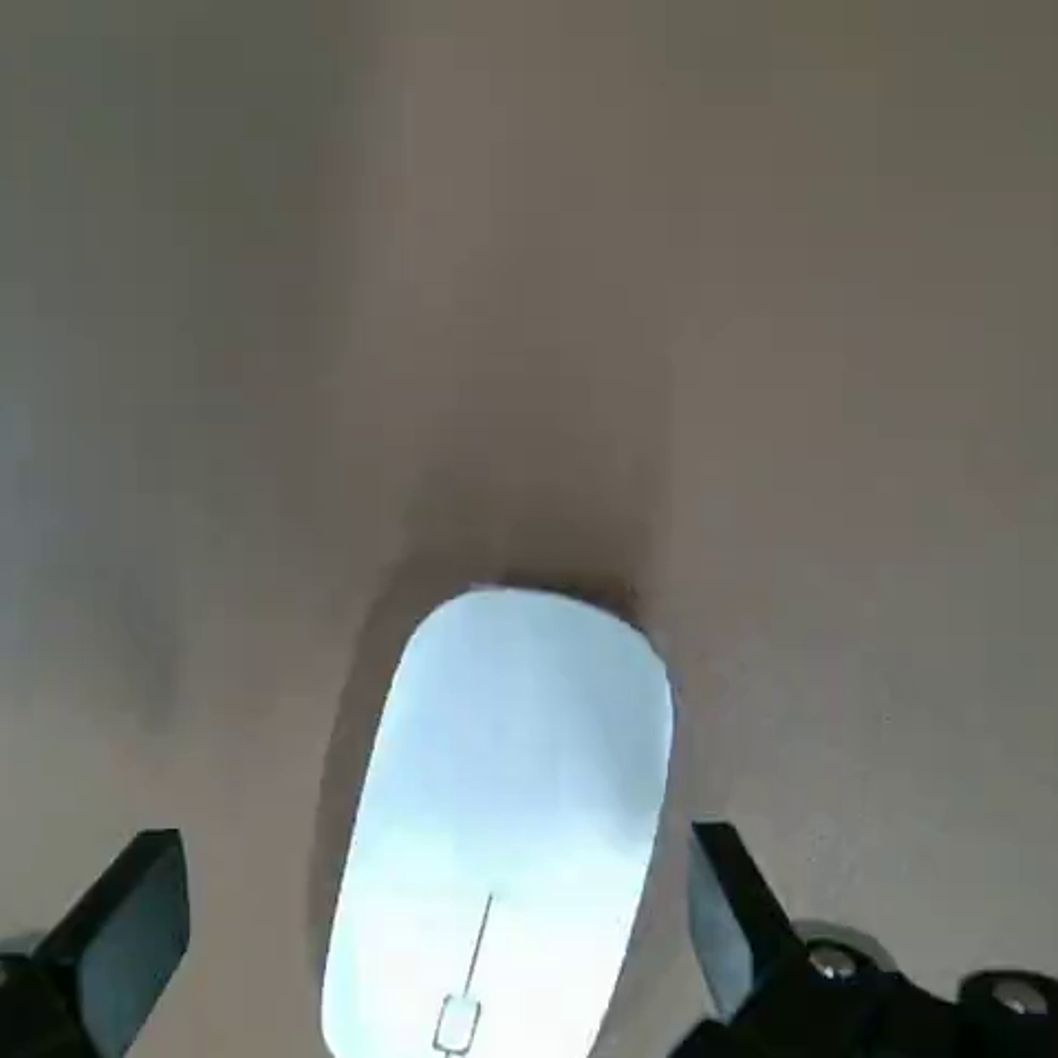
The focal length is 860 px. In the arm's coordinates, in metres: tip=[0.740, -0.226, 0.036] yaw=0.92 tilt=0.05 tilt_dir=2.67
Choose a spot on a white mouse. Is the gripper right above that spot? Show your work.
White mouse: at (497, 814)
Going straight down, the gripper lands at: (447, 819)
Gap right in the image: about 0.010 m
Gap up in the image: about 0.002 m
Image right, in the arm's axes = (cos(yaw), sin(yaw)) = (cos(0.92), sin(0.92)) = (0.606, 0.796)
Image up, in the arm's axes = (-sin(yaw), cos(yaw)) = (-0.796, 0.606)
Move = gap right * image right + gap up * image up = 0.010 * (0.606, 0.796) + 0.002 * (-0.796, 0.606) = (0.004, 0.009) m
Goal = tip + move = (0.740, -0.226) + (0.004, 0.009) = (0.744, -0.217) m
Distance to move = sqrt(0.004^2 + 0.009^2) = 0.010 m
Lined up (within 0.02 m)? 0.010 < 0.02, so yes
